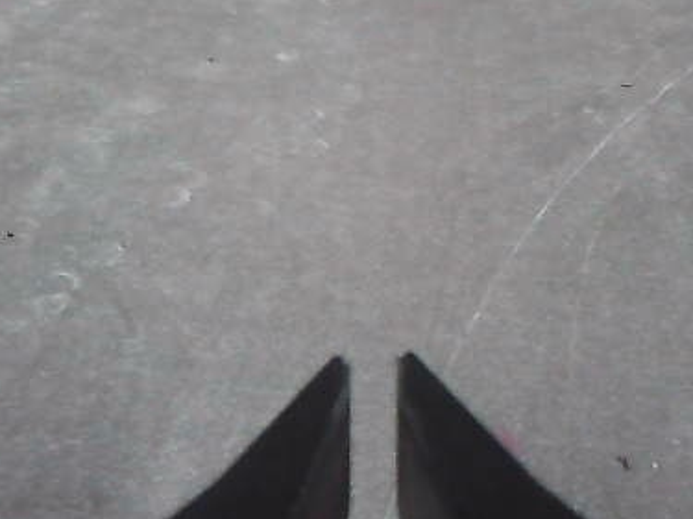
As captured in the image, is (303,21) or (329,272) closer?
(329,272)

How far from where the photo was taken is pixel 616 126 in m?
0.414

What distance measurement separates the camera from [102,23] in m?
0.472

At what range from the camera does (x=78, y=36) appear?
457 mm

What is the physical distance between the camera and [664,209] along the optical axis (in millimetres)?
361

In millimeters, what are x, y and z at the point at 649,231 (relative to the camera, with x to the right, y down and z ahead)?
(127, -12, 347)

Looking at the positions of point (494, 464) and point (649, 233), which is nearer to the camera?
point (494, 464)

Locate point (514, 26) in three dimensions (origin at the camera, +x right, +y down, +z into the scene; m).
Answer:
(0.104, -0.144, 0.503)

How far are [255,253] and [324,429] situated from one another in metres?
0.227

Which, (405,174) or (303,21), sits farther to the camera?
(303,21)

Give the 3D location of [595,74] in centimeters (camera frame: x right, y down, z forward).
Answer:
(14.0, -10.3, 45.7)

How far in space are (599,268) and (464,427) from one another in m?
0.243

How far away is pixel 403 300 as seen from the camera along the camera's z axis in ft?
1.008

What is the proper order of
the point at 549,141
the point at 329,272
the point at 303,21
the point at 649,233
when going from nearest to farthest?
the point at 329,272
the point at 649,233
the point at 549,141
the point at 303,21

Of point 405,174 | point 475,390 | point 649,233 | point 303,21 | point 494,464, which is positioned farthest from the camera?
point 303,21

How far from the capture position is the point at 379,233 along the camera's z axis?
0.337m

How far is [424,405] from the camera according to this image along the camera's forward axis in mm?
106

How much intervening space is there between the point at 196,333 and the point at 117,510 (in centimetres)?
6.9

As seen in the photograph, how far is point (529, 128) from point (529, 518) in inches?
13.64

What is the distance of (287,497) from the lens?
0.085m

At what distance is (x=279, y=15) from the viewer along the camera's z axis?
496 mm

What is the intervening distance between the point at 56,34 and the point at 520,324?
1.018 ft

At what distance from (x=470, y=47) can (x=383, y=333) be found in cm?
24.3
